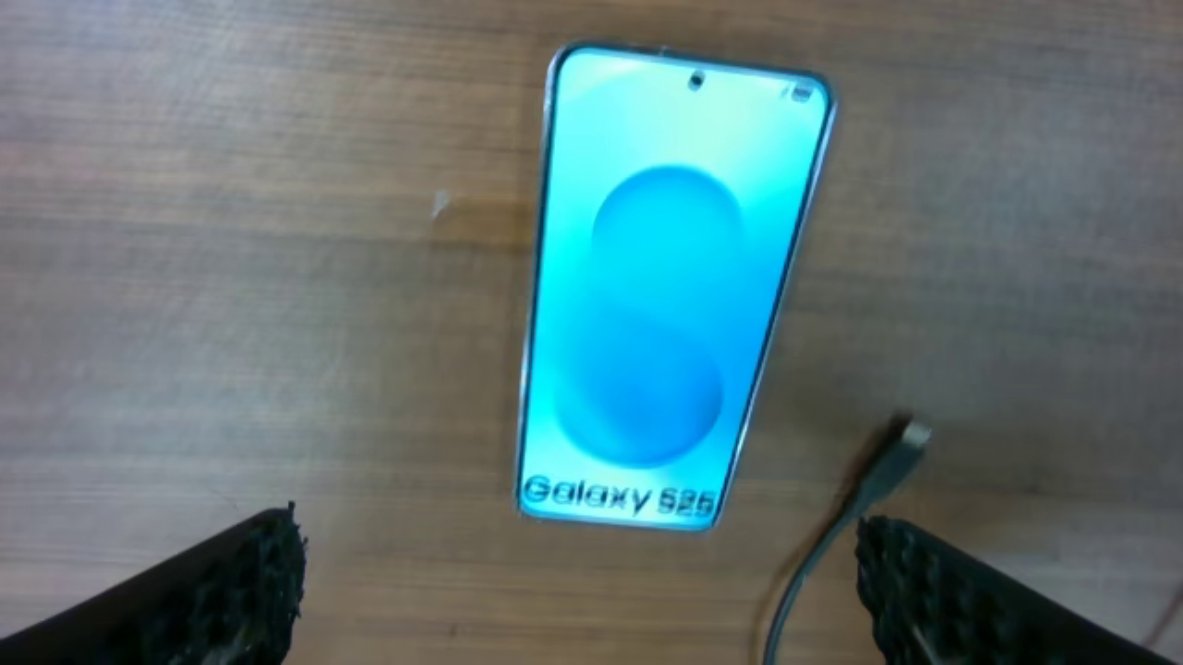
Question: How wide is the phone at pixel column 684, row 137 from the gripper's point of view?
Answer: 0.070 metres

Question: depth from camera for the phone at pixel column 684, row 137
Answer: 0.153 metres

